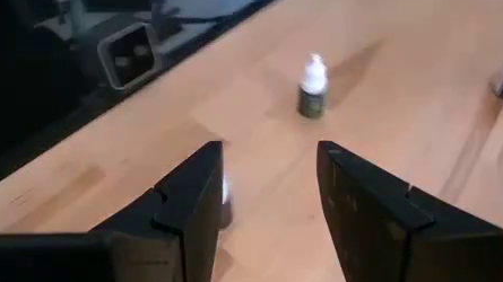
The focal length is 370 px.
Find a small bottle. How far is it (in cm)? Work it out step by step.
Pixel: (314, 84)
Endpoints: (300, 84), (326, 88)
Span in pixels = sqrt((326 - 300)^2 + (88 - 84)^2) = 26 px
True span ≈ 1.9 cm
Depth = focal length * true span / span in pixels = 370 * 1.9 / 26 = 27.0 cm
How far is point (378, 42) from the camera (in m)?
0.337
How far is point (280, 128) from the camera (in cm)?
26.4
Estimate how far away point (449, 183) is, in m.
0.224
